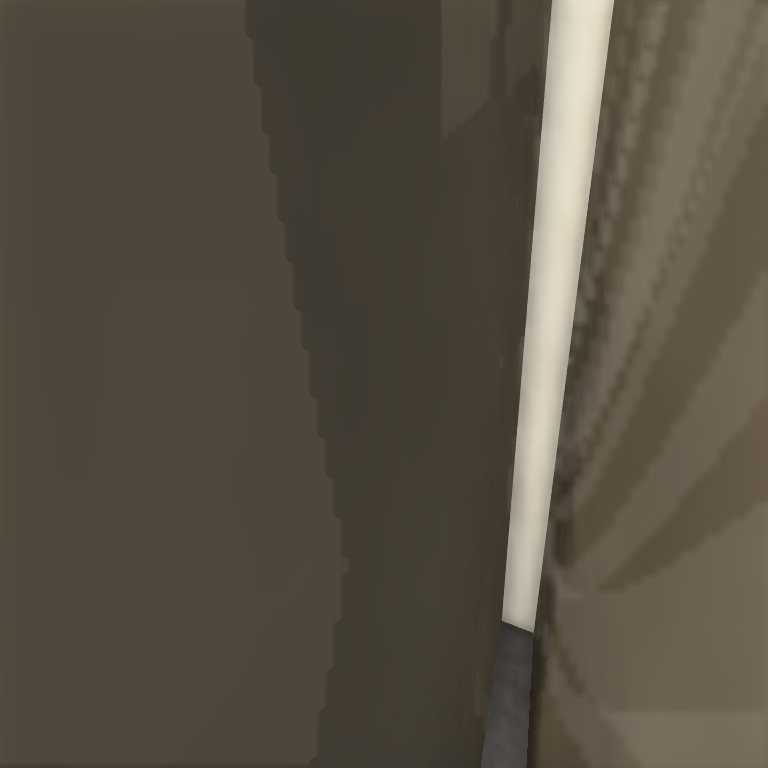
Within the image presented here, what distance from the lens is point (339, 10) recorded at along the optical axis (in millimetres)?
70

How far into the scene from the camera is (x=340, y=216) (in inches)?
3.03

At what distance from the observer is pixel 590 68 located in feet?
2.000

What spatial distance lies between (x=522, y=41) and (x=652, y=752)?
0.515m

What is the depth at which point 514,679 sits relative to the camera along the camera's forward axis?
3.136 feet

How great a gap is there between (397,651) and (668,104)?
1.103 feet

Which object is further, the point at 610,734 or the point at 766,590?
the point at 610,734

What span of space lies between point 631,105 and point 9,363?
0.475m

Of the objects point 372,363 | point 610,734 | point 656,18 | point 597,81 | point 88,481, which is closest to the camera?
point 88,481

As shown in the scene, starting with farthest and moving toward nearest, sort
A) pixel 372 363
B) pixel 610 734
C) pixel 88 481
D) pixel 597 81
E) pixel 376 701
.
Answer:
pixel 597 81
pixel 610 734
pixel 376 701
pixel 372 363
pixel 88 481

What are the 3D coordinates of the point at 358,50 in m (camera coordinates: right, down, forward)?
(-0.006, -0.079, 0.077)

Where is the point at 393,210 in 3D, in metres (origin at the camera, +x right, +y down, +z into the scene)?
(0.003, -0.054, 0.102)

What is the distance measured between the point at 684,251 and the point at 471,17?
0.495 ft

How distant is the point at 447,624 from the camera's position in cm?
24.4

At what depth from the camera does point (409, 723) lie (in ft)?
0.569

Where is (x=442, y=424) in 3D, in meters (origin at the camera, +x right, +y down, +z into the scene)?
(0.032, 0.022, 0.178)

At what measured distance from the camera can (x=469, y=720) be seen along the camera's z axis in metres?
0.453

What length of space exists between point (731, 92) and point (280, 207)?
0.178 m

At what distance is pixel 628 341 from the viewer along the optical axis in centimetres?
23.4

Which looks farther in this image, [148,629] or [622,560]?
[622,560]

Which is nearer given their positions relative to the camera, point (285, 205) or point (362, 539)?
point (285, 205)

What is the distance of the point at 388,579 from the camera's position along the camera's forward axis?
0.127m

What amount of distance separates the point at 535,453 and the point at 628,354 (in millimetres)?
727
